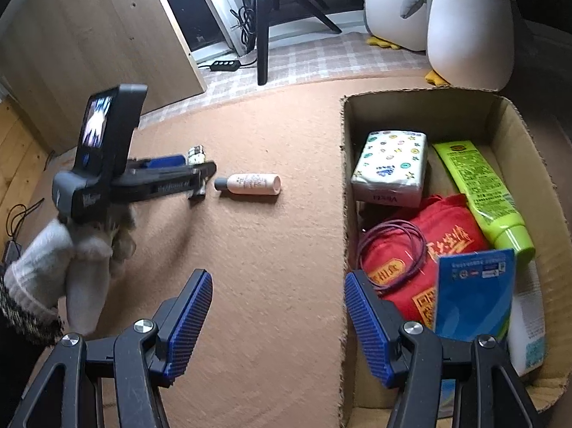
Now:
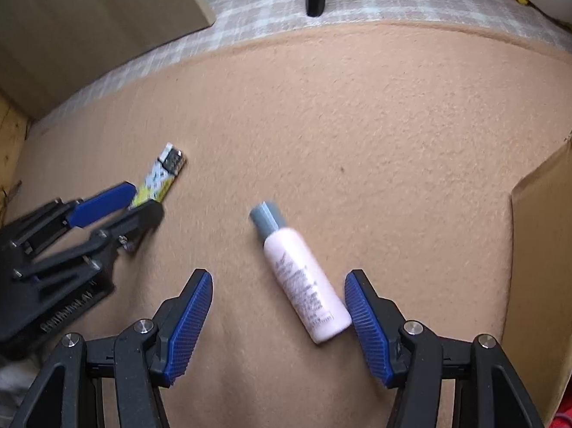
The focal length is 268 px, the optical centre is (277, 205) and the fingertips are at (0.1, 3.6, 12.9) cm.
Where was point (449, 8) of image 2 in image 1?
[337, 67]
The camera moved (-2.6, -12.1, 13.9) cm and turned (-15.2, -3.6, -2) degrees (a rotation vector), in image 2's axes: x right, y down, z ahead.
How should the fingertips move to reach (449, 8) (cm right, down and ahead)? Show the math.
Match in image 1: (337, 67)
Lens distortion: too large to triangulate
Depth ~ 14.1 cm
Right of the camera ~ 14.3 cm
Down from the camera ~ -16.5 cm
Offset = (right, down, depth) - fingertips = (14.3, -16.5, 14.1) - (0.1, 3.6, 12.9) = (14.2, -20.1, 1.2) cm
Between the fingers? no
